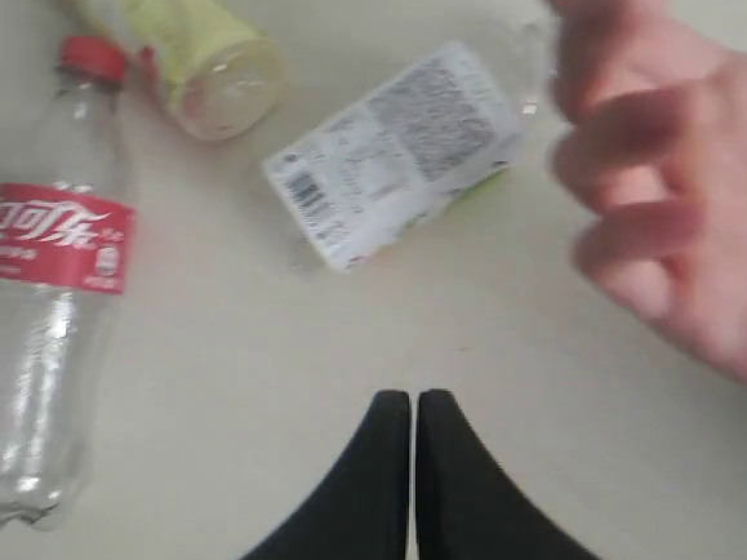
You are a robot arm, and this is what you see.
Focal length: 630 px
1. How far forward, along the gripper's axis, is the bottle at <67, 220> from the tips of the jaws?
Approximately 18.8 centimetres
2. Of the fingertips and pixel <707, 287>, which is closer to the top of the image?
Pixel <707, 287>
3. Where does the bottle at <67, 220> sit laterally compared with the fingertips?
15.8 centimetres to the left
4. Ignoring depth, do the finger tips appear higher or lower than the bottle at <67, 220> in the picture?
Lower
